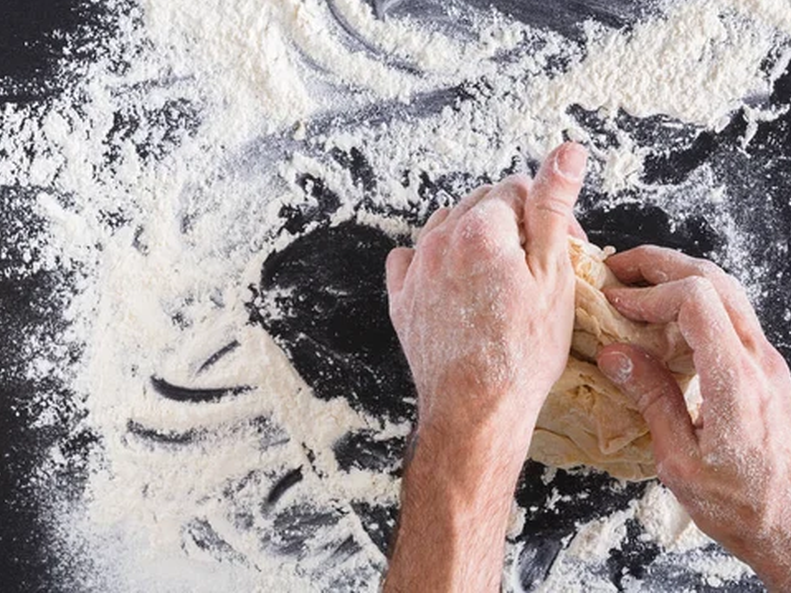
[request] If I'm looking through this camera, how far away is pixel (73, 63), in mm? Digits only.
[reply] 755
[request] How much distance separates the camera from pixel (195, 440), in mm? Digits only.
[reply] 753
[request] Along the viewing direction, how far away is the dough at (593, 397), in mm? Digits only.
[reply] 705
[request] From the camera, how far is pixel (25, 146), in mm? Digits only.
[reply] 755
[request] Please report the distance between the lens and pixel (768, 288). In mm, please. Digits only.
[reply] 758
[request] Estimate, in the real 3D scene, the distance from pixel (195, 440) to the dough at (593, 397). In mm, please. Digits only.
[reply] 230
